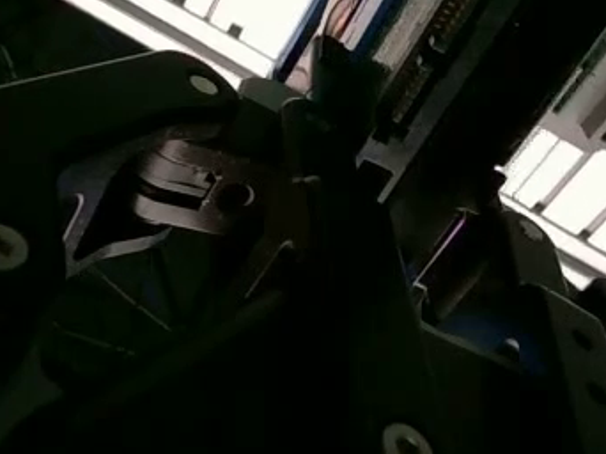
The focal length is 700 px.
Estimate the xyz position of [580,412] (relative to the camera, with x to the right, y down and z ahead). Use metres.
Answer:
(0.033, 0.022, 0.085)

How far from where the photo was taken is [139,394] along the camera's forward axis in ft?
0.233

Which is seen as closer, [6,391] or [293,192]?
[6,391]

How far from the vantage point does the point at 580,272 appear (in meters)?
0.509

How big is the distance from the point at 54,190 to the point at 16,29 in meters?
1.429

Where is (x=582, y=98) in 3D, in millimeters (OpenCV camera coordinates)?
(174, -80, 428)

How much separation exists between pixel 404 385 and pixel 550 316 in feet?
0.109

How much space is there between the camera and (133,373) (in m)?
0.073

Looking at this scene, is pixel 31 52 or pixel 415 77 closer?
pixel 415 77

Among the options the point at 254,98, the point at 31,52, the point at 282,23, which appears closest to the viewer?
the point at 254,98

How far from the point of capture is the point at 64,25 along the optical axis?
52.56 inches

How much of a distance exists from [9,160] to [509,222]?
8.5 cm

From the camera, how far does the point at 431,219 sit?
0.438ft

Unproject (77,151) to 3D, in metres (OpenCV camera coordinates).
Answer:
(-0.029, -0.010, 0.089)

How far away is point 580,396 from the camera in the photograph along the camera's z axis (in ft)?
0.285

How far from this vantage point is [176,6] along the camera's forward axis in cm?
43.7

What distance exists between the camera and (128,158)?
10.0 cm

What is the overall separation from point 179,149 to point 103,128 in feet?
0.053

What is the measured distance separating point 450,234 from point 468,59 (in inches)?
1.32

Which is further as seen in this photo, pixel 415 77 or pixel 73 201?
pixel 415 77

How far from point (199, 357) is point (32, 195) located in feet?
0.085

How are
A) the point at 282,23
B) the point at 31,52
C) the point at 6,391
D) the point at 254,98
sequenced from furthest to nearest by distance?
1. the point at 31,52
2. the point at 282,23
3. the point at 254,98
4. the point at 6,391

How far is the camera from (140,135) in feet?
0.323
